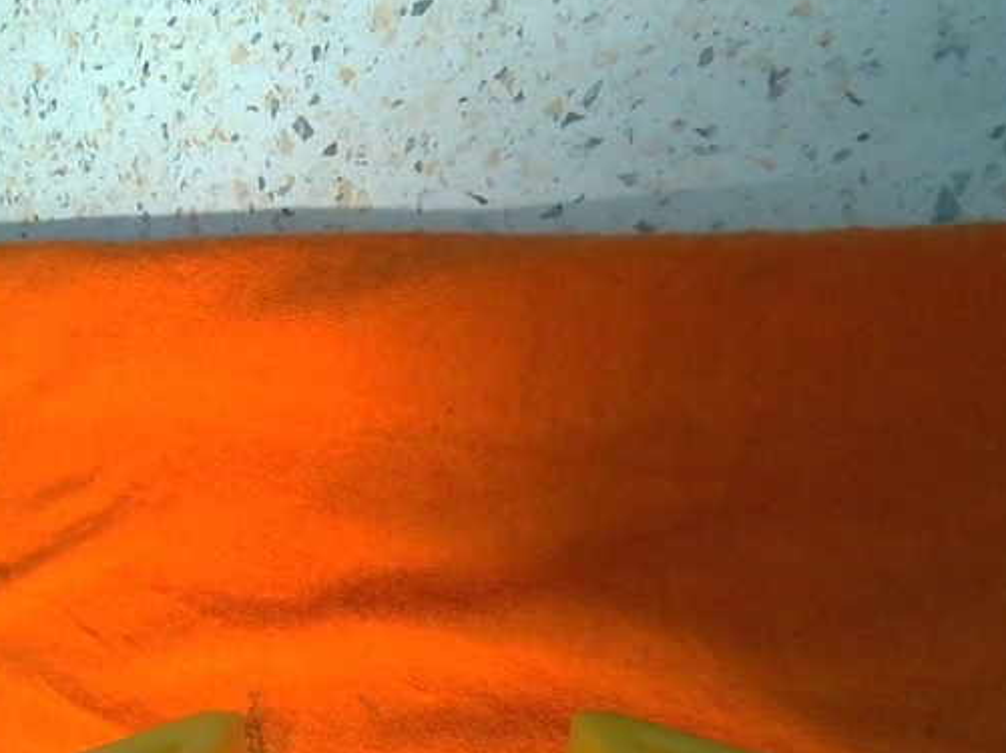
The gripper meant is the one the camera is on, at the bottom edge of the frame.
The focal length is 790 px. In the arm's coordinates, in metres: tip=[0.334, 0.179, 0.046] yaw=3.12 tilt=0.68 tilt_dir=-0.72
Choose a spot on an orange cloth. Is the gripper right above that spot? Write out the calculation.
Orange cloth: at (402, 498)
Going straight down, the gripper lands at: (518, 673)
Offset right in the image ≈ -0.020 m
Offset up in the image ≈ 0.027 m
Image right, in the arm's axes = (cos(yaw), sin(yaw)) = (cos(3.12), sin(3.12)) = (-1.000, 0.022)
Image up, in the arm's axes = (-sin(yaw), cos(yaw)) = (-0.022, -1.000)
Move = offset right · image right + offset up · image up = -0.020 · (-1.000, 0.022) + 0.027 · (-0.022, -1.000) = (0.019, -0.027) m
Target = tip + move = (0.334, 0.179) + (0.019, -0.027) = (0.353, 0.152) m
Distance to move = √(0.019² + (-0.027)²) = 0.033 m
Lined up (within 0.02 m)? 0.033 ≥ 0.02, so no
